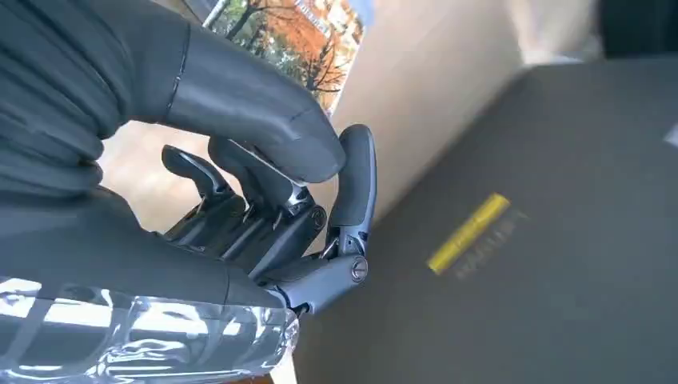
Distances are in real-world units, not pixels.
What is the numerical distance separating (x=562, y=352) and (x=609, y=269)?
5.0 cm

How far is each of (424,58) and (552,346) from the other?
0.235 meters

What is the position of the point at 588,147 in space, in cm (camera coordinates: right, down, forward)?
(17.2, -3.3, 23.7)

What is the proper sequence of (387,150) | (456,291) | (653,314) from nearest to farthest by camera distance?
(653,314), (456,291), (387,150)

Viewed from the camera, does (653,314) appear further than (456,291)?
No

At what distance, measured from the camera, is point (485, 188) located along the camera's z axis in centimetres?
28.3

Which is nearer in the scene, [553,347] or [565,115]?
[553,347]

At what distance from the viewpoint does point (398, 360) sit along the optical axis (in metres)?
0.230

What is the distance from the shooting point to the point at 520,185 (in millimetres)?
258

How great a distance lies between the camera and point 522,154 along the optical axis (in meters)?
0.278

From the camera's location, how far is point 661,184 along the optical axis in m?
0.185

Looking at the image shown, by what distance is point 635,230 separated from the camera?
0.588ft

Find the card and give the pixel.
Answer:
(292, 35)

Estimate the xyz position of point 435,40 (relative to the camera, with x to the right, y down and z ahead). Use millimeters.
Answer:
(82, -133, 296)

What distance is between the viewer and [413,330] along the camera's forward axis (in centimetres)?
23.8

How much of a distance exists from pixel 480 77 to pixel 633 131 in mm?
151

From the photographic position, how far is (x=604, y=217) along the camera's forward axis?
7.69 inches

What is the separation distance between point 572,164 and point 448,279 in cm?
11.7
